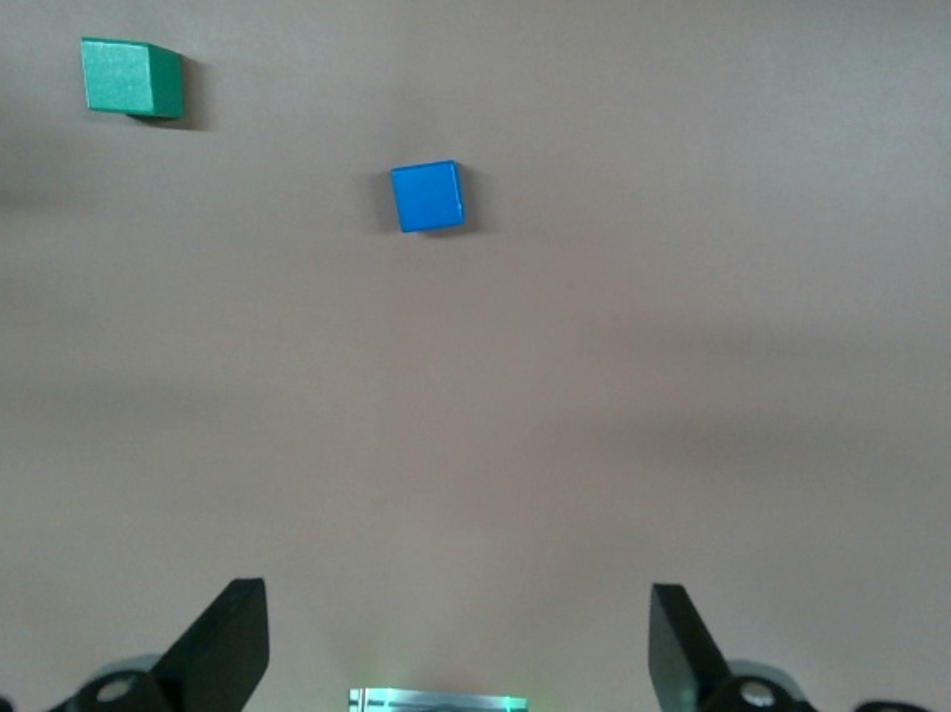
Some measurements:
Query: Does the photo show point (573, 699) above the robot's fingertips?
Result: No.
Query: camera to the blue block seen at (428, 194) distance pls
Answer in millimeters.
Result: 507 mm.
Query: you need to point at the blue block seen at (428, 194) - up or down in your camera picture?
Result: Up.
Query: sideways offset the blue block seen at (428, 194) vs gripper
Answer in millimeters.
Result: 49 mm to the left.
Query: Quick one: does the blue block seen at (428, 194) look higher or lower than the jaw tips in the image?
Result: Higher.
